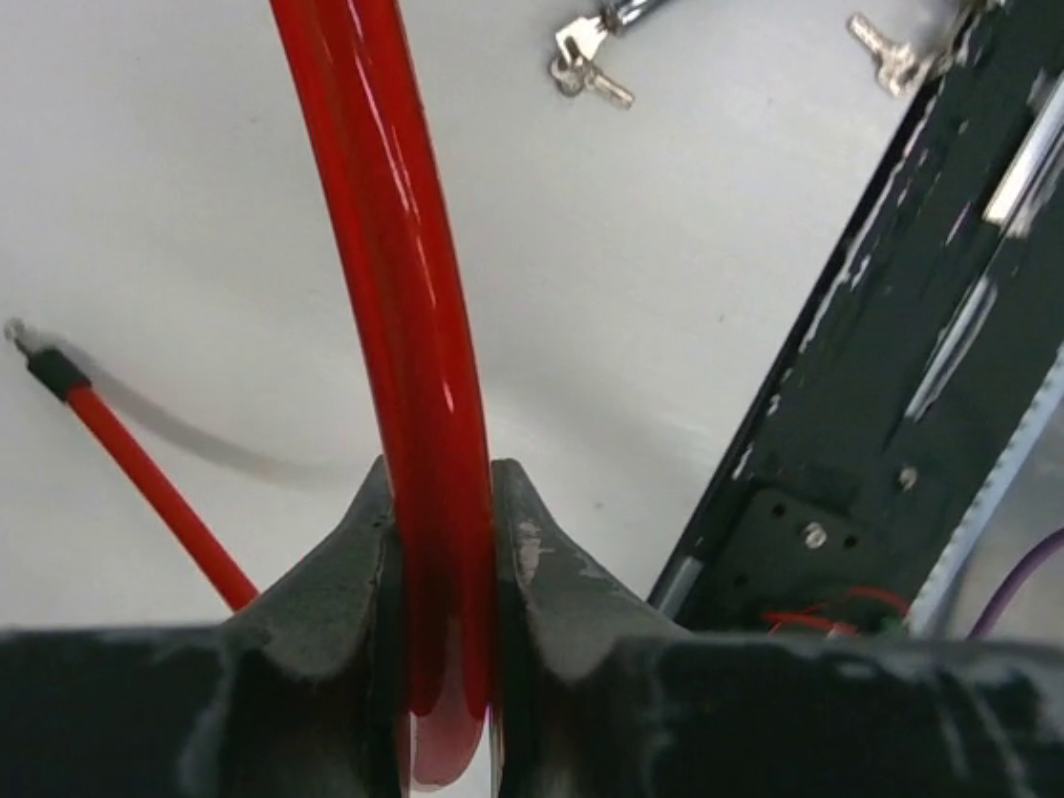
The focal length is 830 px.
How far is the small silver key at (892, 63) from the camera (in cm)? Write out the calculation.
Actual span ≈ 3.8 cm
Edges: (852, 34), (920, 83)
Span in the image = √((920 − 852)² + (83 − 34)²) = 84 px
Distance from the camera = focal length × actual span ÷ span in the image = 830 × 3.8 ÷ 84 = 37.5 cm
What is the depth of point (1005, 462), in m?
0.40
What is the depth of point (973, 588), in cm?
41.4
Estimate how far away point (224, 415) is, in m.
0.40
